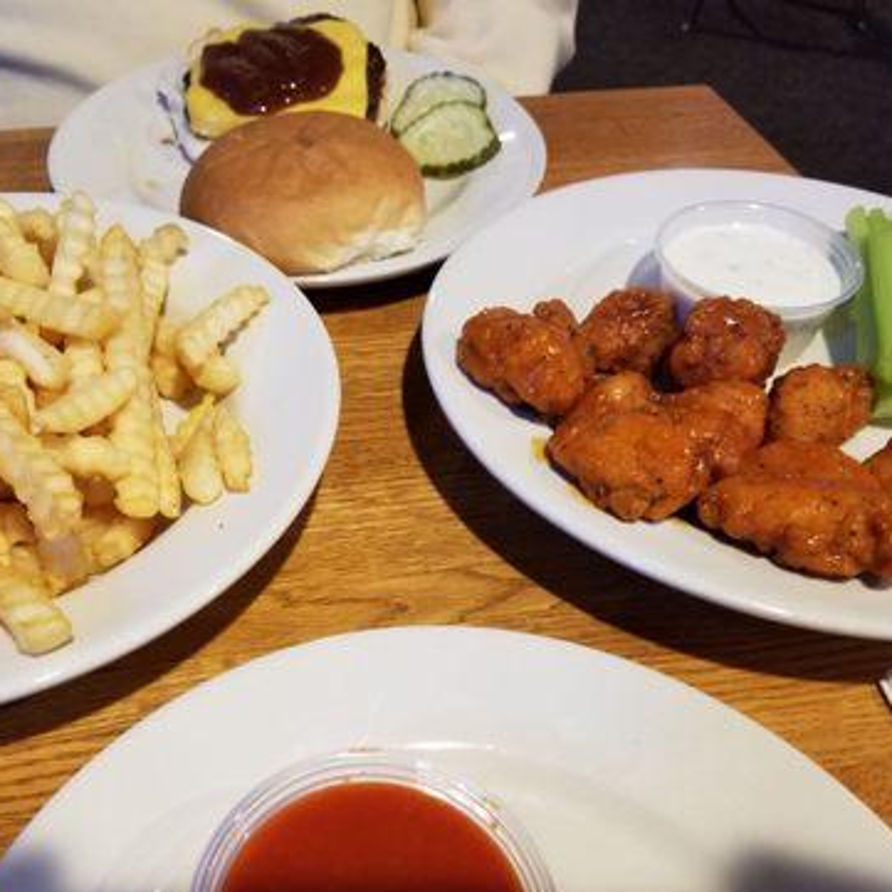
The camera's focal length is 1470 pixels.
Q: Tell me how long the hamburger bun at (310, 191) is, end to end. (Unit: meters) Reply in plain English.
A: That's around 0.094 metres.
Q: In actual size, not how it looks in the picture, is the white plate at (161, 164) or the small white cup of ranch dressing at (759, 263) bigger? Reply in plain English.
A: I think the white plate.
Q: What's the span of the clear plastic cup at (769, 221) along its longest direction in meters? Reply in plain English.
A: It's about 0.079 metres long.
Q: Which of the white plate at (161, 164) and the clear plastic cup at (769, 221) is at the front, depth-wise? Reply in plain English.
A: The clear plastic cup, it seems.
